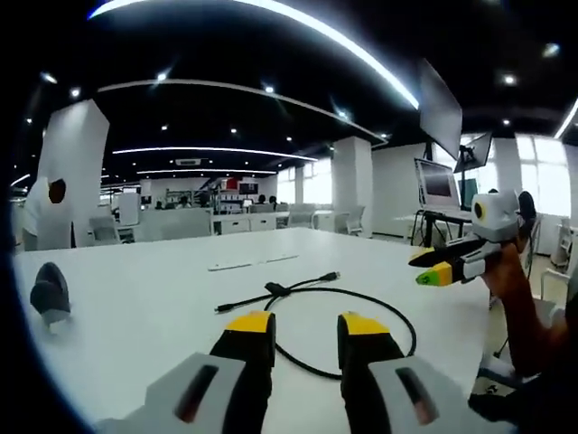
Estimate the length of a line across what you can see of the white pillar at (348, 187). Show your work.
Real span ~ 109.0 cm
Endpoints: (333, 187), (372, 187)
Span in pixels = 372 - 333 = 39 px
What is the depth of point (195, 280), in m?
0.424
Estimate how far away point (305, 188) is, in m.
6.912
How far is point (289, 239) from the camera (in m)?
0.990
